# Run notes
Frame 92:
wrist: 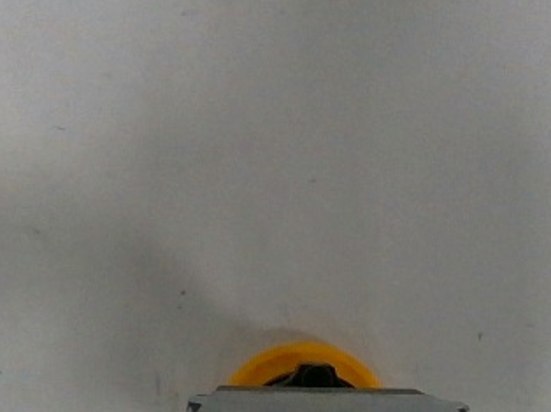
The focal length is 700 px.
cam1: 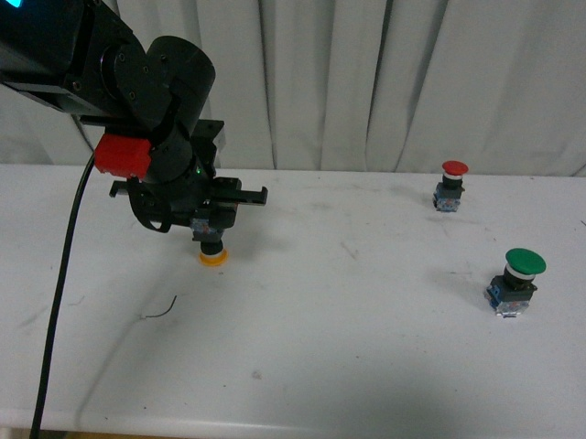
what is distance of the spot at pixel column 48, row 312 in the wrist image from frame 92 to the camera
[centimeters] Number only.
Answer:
15.3
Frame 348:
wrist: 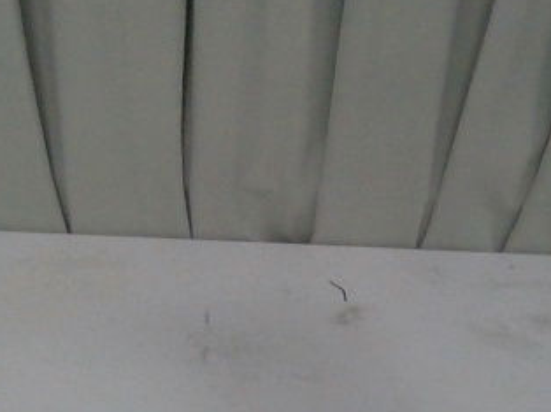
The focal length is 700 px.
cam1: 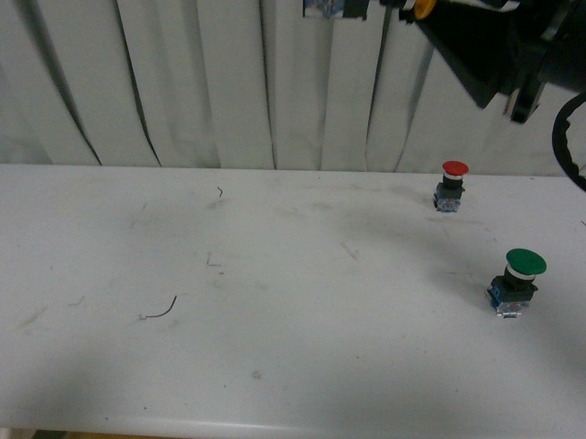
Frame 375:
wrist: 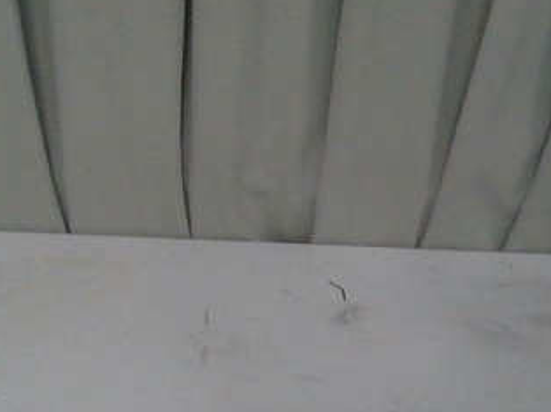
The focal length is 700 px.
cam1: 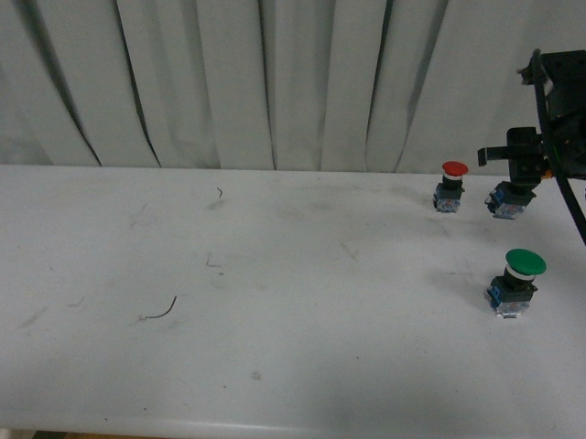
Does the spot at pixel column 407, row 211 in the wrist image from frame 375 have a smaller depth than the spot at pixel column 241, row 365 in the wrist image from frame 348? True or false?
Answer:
False.
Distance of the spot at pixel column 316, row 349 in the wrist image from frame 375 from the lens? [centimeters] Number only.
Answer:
55.2
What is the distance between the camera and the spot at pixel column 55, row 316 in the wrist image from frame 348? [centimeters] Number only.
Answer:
57.1
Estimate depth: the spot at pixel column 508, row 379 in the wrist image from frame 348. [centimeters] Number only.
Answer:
53.2
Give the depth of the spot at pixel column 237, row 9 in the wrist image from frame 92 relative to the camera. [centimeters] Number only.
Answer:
16.3
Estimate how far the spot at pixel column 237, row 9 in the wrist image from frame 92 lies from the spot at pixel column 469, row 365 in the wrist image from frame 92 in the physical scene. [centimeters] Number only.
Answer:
9.5
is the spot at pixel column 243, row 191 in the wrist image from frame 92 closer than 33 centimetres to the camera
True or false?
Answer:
True.
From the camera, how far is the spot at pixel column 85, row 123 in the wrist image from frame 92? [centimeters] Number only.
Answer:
15.9
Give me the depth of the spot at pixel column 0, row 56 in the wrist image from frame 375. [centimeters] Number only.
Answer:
59.3
